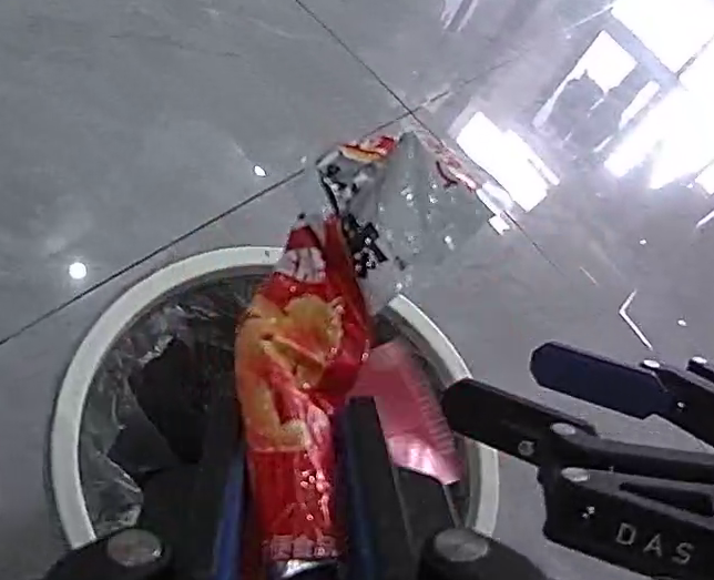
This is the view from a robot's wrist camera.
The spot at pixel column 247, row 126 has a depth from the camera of 78.4 cm.
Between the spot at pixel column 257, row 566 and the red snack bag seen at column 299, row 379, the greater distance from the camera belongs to the red snack bag seen at column 299, row 379.
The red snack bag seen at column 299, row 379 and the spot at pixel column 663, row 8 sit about 170.5 cm from each other.
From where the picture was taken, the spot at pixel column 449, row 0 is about 108.4 cm away.
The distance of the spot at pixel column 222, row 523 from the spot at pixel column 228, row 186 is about 67.5 cm.
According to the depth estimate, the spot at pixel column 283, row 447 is 10.8 cm from the camera.
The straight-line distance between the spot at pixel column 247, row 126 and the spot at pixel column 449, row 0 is 51.5 cm.
